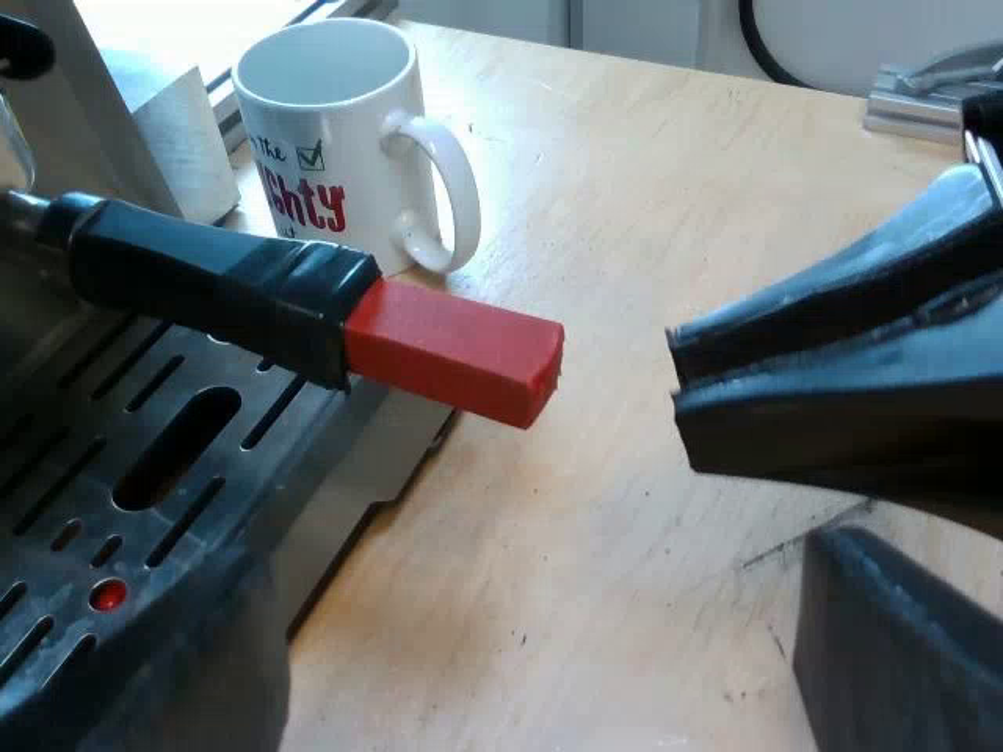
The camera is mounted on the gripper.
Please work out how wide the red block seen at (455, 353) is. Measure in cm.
2 centimeters, roughly.
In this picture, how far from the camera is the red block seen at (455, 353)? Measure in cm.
The red block seen at (455, 353) sits about 20 centimeters away.
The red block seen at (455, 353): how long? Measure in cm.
I'd say 5 centimeters.
